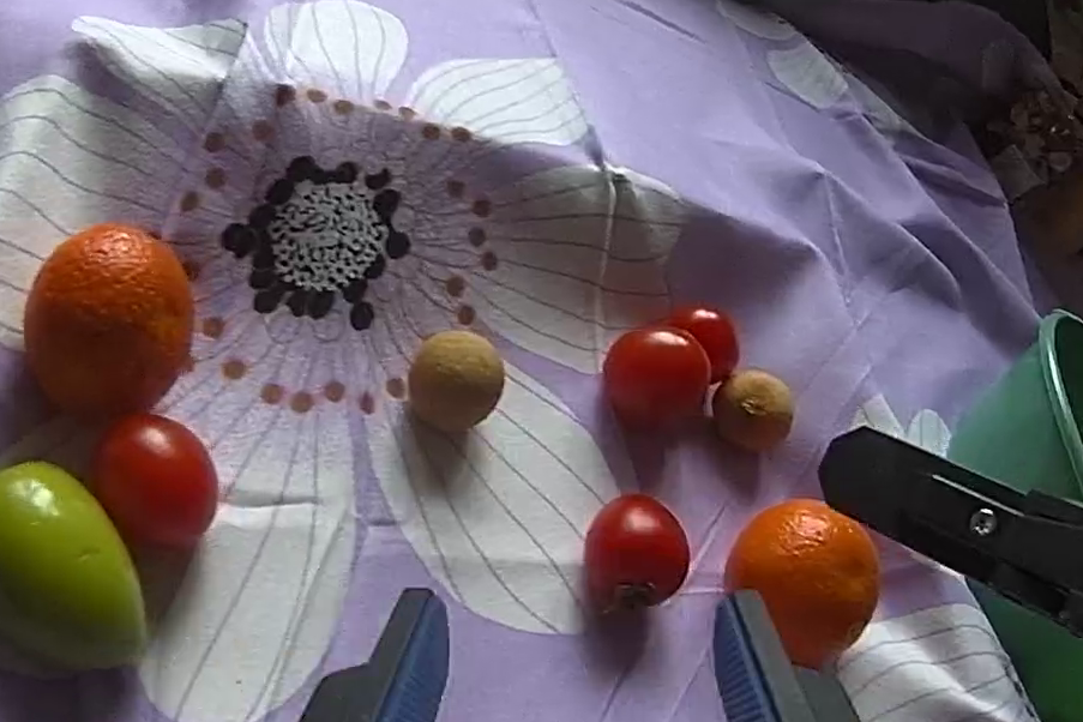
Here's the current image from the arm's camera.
If you cut the photo in half but wanted to keep the tan round fruit seen at column 753, row 408, which half would you keep, right or left?
a) left
b) right
b)

If the robot finishes with the small orange seen at column 804, row 575 and moves on to the red tomato seen at column 637, row 549, is its sideways motion in the image to the right or left?
a) right
b) left
b)

If a scanner swept across the photo starting from its left edge, which would it reach first, the green fruit seen at column 44, row 564 or the tan round fruit seen at column 753, row 408?
a) the green fruit
b) the tan round fruit
a)

Suppose the green fruit seen at column 44, row 564 and the red tomato seen at column 637, row 549 swapped spots. In the image, which side of the red tomato seen at column 637, row 549 would the green fruit seen at column 44, row 564 then be on: right or left?
a) left
b) right
b)

